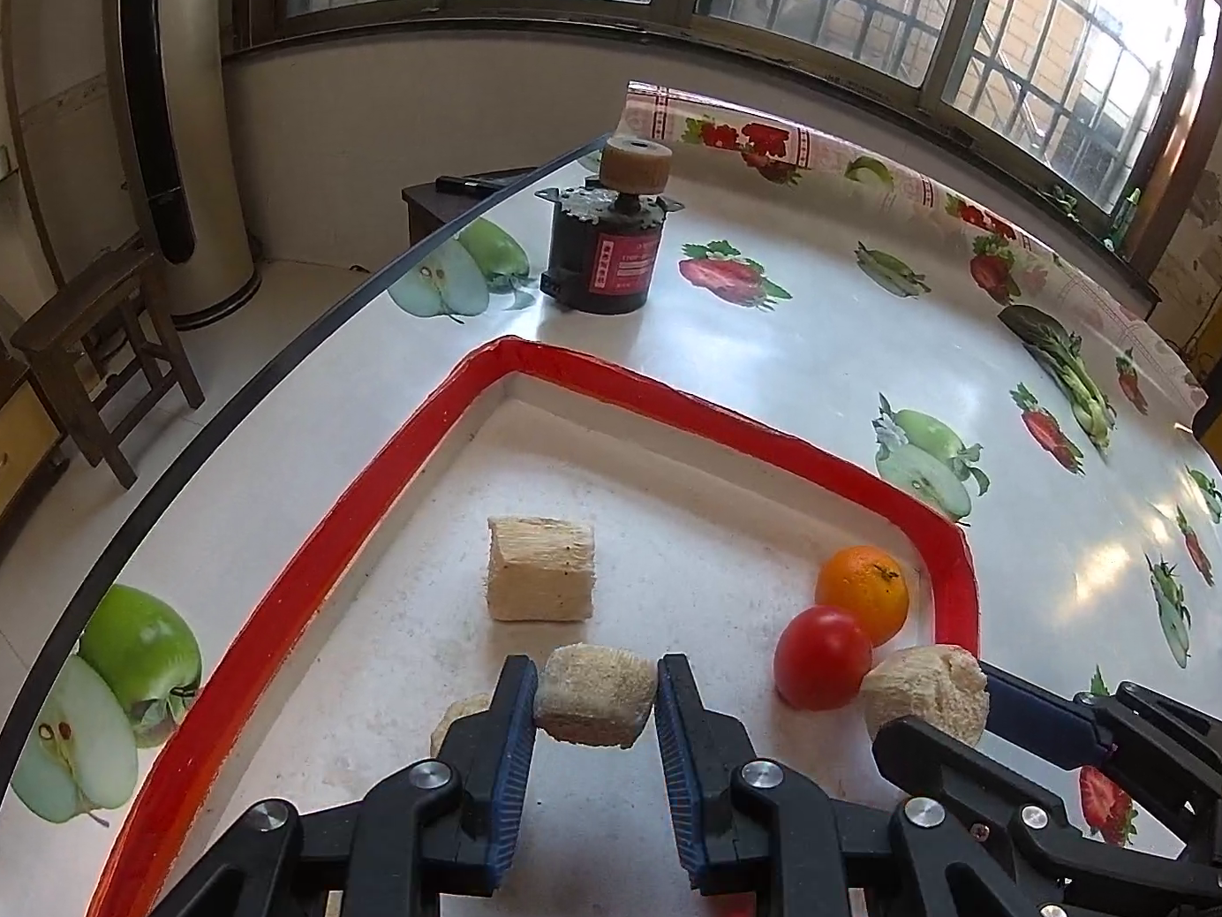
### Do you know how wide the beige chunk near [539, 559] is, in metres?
0.029 m

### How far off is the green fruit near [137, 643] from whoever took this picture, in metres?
0.126 m

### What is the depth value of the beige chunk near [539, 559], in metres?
0.149 m

